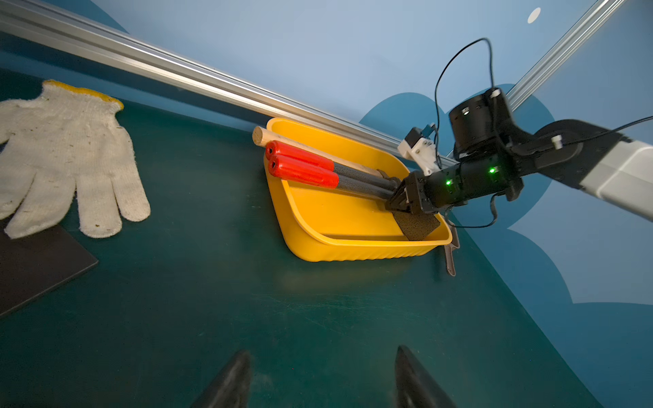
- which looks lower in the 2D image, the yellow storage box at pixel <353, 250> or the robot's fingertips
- The robot's fingertips.
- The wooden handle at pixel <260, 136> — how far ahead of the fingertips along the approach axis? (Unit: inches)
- Roughly 9.1 in.
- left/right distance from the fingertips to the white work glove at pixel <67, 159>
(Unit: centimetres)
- 26.5 cm left.
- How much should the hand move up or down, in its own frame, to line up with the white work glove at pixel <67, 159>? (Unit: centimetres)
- 3.6 cm up.
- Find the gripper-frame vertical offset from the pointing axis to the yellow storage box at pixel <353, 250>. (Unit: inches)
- 3.3 in down.
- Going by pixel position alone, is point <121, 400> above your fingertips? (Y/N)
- N.
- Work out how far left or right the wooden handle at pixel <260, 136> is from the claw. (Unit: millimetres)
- 76 mm left.
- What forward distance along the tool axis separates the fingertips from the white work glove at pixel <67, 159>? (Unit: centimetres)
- Roughly 17.8 cm.
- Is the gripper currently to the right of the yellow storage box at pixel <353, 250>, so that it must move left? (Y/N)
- N.
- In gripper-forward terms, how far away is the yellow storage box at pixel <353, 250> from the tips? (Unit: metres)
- Roughly 0.193 m.
